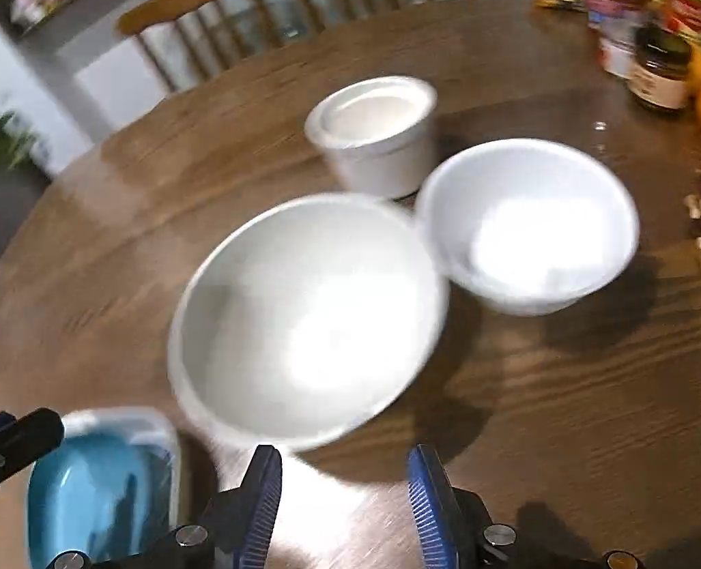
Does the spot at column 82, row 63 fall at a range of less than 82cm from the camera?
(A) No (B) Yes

(A) No

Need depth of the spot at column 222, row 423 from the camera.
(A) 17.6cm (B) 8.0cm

(A) 17.6cm

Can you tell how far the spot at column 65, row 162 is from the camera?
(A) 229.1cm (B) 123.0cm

(B) 123.0cm

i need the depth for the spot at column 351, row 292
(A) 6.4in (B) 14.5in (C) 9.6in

(C) 9.6in

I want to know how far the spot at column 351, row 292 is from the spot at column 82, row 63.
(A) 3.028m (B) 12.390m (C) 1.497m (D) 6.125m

(C) 1.497m

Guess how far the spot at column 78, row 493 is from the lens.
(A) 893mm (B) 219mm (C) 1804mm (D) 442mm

(B) 219mm

